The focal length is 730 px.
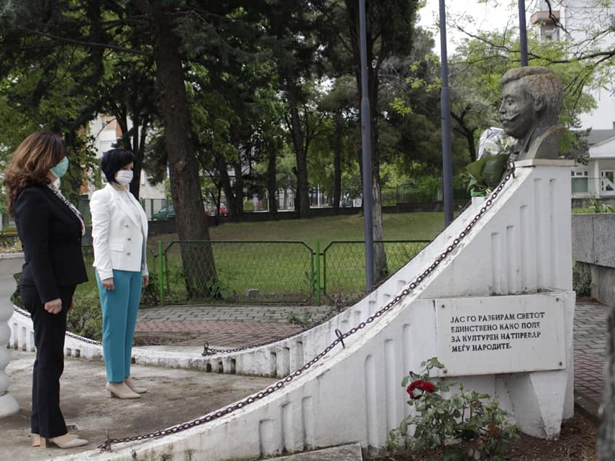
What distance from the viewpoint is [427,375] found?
4436 mm

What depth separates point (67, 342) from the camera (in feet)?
25.9

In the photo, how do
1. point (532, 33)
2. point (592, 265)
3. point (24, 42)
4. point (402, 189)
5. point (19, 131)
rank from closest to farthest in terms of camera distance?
point (592, 265)
point (24, 42)
point (19, 131)
point (532, 33)
point (402, 189)

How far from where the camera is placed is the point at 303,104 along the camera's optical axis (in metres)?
17.6

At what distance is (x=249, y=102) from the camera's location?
1614 cm

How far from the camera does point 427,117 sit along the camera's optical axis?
42.6m

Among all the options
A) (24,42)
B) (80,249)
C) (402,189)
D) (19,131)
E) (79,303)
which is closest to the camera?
(80,249)

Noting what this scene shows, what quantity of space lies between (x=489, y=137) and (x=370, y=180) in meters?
6.40

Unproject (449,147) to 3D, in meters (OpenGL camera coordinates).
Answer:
(2.58, 1.50, -13.31)

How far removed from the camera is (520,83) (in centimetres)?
550

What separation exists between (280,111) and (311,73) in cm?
2437

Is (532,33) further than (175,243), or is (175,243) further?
(532,33)

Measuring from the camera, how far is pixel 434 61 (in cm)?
2303

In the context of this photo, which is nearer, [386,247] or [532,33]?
[386,247]

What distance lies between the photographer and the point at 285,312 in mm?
13206

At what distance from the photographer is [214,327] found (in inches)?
458

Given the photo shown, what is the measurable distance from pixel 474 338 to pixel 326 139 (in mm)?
46309

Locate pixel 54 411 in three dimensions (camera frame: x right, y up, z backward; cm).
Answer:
(-162, -116, -465)

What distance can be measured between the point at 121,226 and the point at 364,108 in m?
8.30

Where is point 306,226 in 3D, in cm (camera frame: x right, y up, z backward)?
(-8, 24, -4104)

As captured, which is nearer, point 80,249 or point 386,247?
point 80,249

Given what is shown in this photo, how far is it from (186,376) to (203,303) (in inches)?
314

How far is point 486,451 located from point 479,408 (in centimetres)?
28
